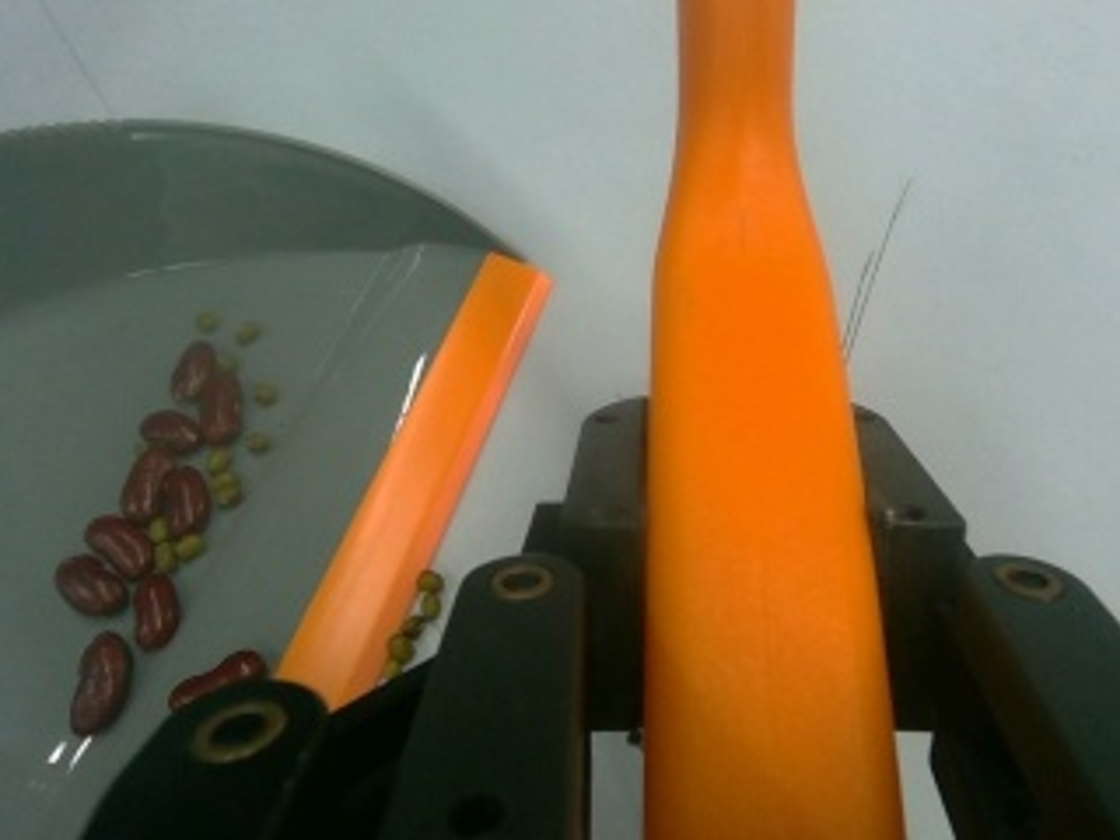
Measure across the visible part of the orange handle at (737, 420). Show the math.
Real size ≈ 2.3 cm
Edges: (649, 420), (852, 420)
Size in the image = 852 - 649 = 203 px
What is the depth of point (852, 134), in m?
0.218
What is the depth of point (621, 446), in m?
0.094
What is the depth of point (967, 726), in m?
0.070
